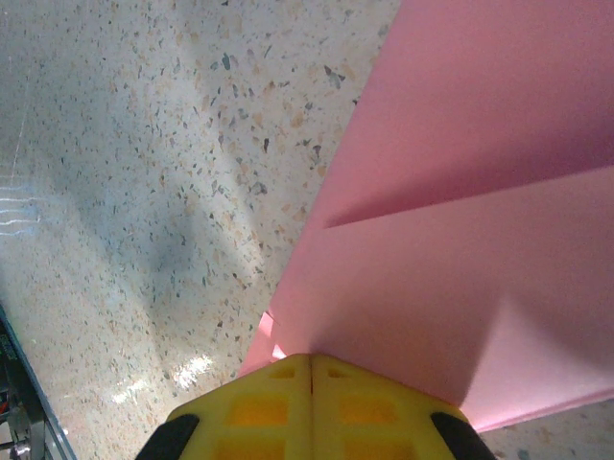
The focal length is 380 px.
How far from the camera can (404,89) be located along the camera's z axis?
0.071 m

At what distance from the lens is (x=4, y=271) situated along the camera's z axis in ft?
1.156

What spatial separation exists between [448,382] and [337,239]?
0.118 feet

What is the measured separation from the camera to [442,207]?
67mm

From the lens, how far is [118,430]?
0.631 ft

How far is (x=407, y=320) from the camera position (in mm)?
73

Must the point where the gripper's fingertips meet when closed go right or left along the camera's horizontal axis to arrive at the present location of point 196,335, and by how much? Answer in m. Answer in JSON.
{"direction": "left", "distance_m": 0.041}

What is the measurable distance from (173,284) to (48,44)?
0.566 ft

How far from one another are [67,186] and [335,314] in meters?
0.193

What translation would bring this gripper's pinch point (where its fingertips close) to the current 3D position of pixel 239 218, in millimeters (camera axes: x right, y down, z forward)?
(-22, -39, 17)

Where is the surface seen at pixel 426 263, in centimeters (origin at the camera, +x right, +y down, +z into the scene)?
(2.2, 0.5, 7.0)

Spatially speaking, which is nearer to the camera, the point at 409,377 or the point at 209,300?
the point at 409,377

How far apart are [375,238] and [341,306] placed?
1.8 centimetres

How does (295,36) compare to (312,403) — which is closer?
(312,403)

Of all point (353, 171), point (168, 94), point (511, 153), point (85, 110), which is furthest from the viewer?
point (85, 110)

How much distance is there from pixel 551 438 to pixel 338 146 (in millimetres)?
67

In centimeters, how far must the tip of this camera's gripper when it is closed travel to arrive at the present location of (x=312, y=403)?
2.7

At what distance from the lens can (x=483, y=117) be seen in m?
0.062

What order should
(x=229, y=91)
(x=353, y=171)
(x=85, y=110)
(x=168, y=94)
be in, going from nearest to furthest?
(x=353, y=171) → (x=229, y=91) → (x=168, y=94) → (x=85, y=110)

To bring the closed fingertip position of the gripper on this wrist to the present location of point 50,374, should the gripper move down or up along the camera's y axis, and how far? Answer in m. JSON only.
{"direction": "down", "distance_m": 0.070}

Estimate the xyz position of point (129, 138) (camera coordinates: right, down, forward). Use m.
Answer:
(-0.074, -0.039, 0.153)

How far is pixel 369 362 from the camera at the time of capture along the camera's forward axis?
0.080 meters

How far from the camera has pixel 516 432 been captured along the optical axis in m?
0.065

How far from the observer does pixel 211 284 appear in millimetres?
123

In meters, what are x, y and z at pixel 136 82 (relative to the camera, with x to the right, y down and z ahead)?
(-0.066, -0.058, 0.144)

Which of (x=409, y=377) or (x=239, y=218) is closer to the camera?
(x=409, y=377)

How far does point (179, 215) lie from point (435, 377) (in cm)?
9.8
